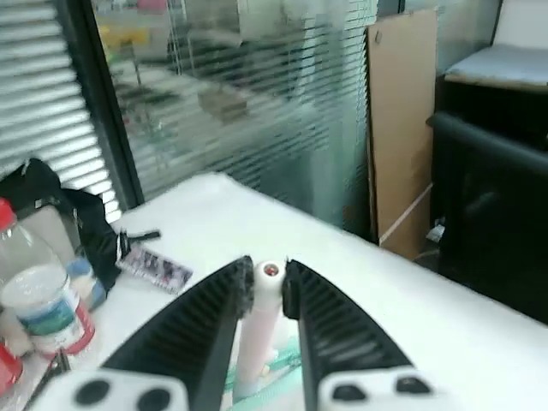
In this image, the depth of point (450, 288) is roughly 541 millimeters.
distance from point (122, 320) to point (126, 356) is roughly 485 millimeters
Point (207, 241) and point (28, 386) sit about 315 millimeters from each other.
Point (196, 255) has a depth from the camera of 630 millimeters.
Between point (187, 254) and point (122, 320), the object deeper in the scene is point (187, 254).
